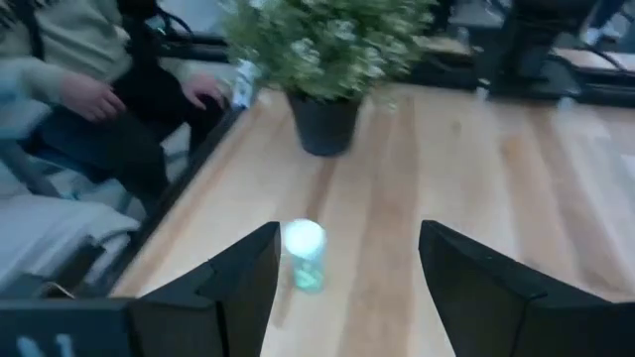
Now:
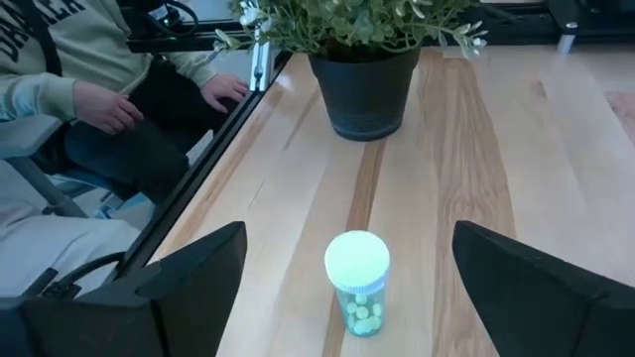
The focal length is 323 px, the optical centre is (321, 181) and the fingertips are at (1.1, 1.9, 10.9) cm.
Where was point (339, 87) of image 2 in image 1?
[307, 119]
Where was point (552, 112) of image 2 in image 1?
[461, 147]
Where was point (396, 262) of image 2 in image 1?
[332, 246]
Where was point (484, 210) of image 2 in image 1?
[401, 214]
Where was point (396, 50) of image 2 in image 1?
[350, 97]
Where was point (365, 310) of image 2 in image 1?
[309, 276]
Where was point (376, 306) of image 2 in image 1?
[316, 272]
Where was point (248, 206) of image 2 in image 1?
[232, 199]
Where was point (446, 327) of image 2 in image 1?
[360, 288]
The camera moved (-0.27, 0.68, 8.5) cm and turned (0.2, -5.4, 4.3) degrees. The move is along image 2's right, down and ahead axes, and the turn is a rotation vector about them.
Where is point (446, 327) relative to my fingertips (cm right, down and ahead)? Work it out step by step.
Match in image 1: (360, 288)
Lens distortion: small
Without the rotation = (360, 288) rotated by (-0.2, 5.4, -4.3) degrees = (400, 287)
Disparity in x = 400 - 446 = -46 px
Pixels from centre = 400 - 321 = 79 px
Depth = (focal length * move right - pixels from centre * move ahead) / disparity = (323 * (-0.27) - 79 * 8.5) / (-46) = (-87.21 - 671.5) / (-46) = -758.71 / (-46) = 16.5 cm
Right of the camera ~ 6.5 cm
Down from the camera ~ 7.6 cm
From the fingertips = (right, down, depth) - fingertips = (6.5, 7.6, 16.5) - (1.1, 1.9, 10.9) = (5.4, 5.7, 5.6) cm
Between the fingers? no
